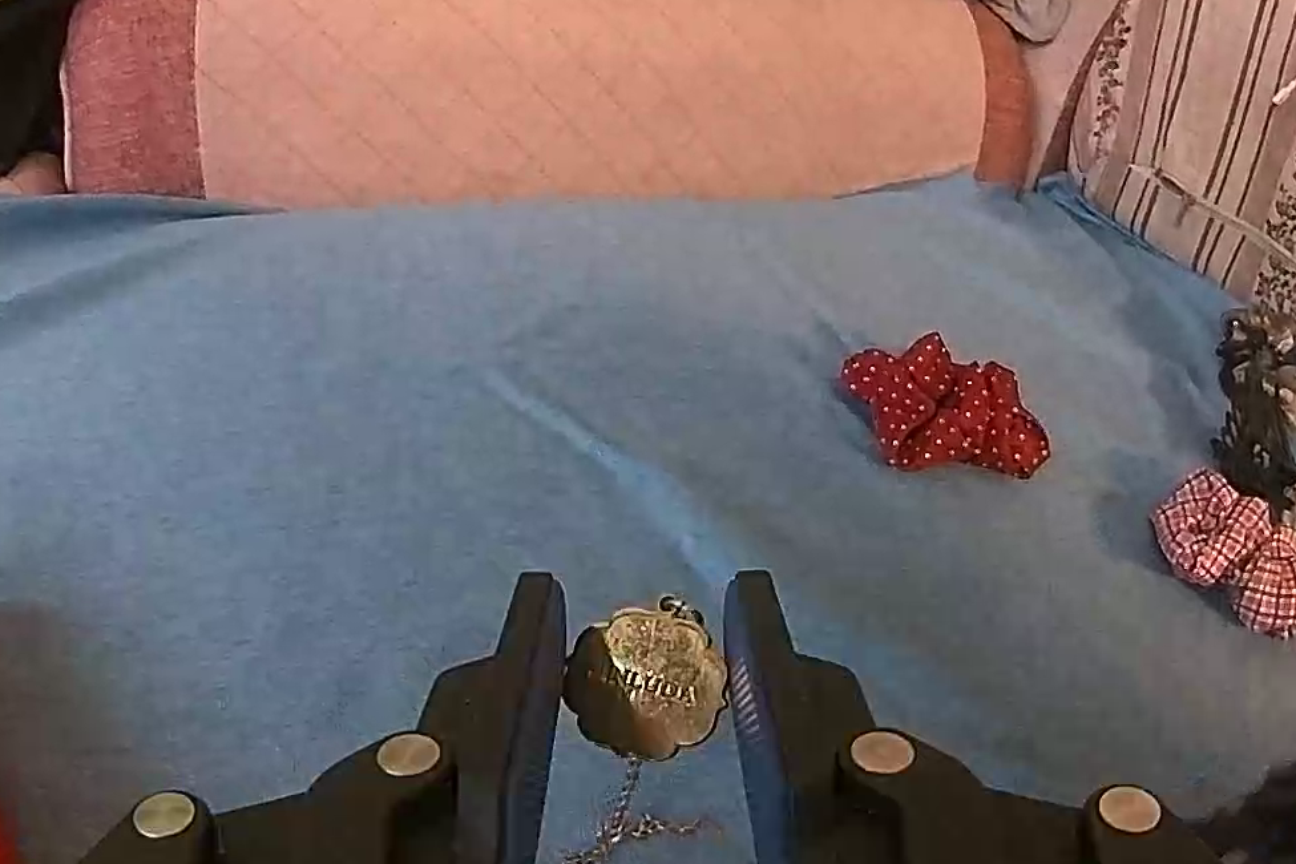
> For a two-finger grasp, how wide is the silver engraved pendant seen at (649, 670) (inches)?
0.9 inches
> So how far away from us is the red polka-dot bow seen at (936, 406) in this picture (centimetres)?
34.4 centimetres
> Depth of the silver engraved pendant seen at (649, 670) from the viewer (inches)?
4.3 inches
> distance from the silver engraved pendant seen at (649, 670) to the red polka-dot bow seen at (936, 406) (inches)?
10.6 inches
